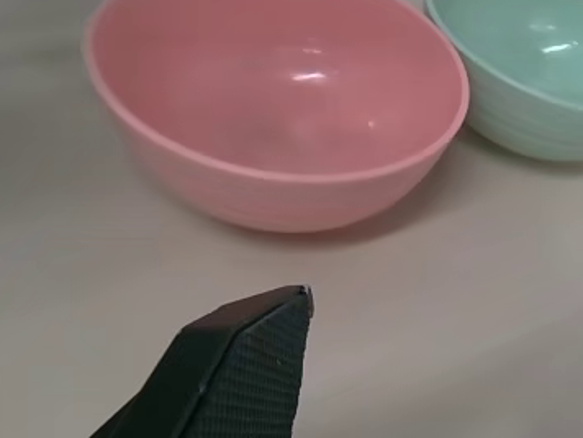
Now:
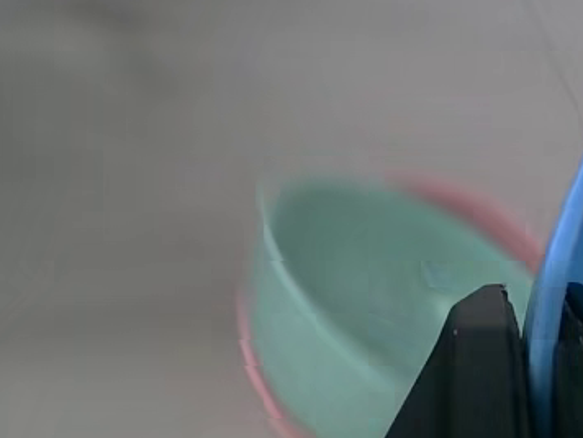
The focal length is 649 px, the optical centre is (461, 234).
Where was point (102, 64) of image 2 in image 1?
out of view
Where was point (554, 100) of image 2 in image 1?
out of view
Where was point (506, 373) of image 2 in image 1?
on the gripper
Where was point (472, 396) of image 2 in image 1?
on the gripper
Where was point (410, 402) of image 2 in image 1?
on the gripper
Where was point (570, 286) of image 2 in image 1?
on the gripper
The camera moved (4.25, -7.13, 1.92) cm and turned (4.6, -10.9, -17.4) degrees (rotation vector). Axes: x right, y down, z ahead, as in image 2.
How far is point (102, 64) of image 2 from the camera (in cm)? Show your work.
In image 1: out of view, so can't triangulate
Estimated depth ≈ 32.2 cm
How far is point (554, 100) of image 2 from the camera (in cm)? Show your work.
In image 1: out of view, so can't triangulate
Estimated depth ≈ 44.0 cm
